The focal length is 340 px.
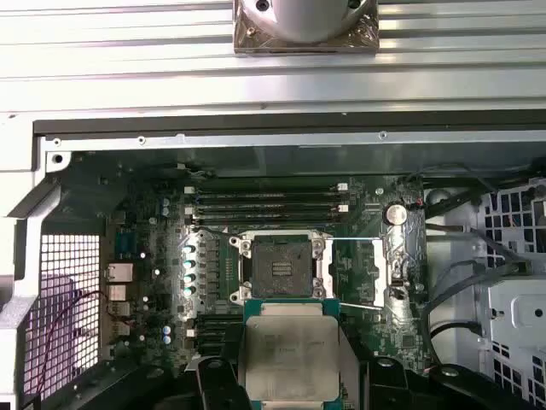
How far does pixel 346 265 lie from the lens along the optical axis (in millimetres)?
332

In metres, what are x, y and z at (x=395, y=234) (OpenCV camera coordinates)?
(0.123, 0.025, 0.333)

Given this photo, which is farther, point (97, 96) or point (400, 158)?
point (97, 96)

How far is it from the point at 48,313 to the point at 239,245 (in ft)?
0.535

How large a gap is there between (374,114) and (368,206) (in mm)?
158

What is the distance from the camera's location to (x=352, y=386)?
12.0 centimetres

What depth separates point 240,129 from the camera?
7.59 inches

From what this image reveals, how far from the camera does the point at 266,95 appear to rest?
37.5 centimetres

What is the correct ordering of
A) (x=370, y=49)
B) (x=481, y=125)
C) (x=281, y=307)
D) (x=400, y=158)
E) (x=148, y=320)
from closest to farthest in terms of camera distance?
1. (x=281, y=307)
2. (x=481, y=125)
3. (x=400, y=158)
4. (x=148, y=320)
5. (x=370, y=49)

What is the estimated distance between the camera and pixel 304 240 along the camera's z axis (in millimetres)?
333

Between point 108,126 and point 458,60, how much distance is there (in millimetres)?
366

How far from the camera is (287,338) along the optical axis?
0.513 feet

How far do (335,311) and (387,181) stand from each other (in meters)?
0.209

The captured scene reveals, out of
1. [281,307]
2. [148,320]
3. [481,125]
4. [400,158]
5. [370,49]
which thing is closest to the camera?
[281,307]

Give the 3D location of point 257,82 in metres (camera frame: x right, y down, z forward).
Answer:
(-0.015, -0.140, 0.375)

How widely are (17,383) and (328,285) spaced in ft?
0.788

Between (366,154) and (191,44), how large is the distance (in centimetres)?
24.8

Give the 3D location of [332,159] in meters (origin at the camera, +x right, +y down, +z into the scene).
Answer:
(0.050, -0.041, 0.278)

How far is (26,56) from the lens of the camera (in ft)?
1.240

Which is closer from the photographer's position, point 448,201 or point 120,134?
point 120,134

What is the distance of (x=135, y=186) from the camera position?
343mm

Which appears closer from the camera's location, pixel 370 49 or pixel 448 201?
pixel 448 201

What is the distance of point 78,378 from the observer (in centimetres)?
26.3
